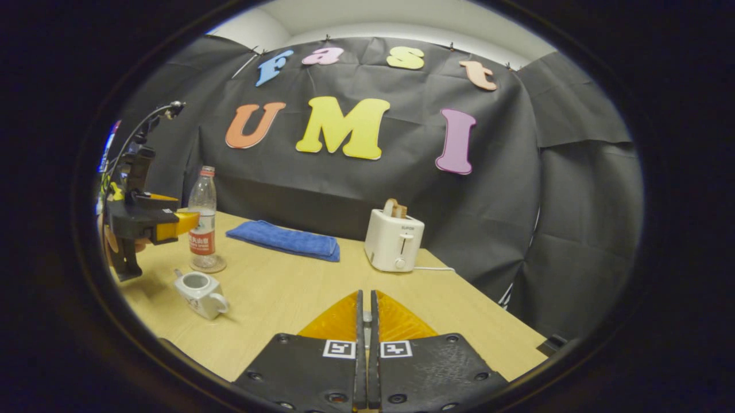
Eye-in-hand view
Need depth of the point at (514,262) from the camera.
0.640 m
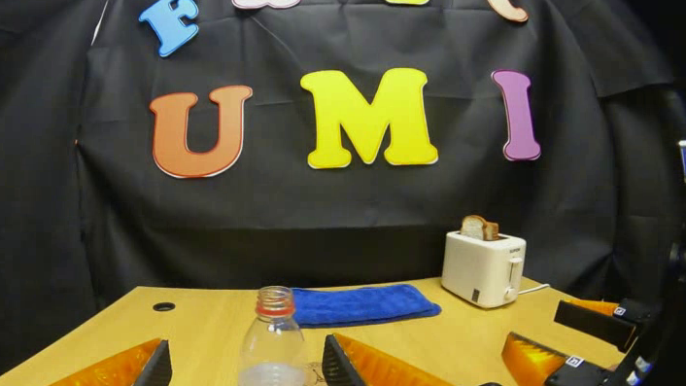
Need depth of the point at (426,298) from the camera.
0.610 m
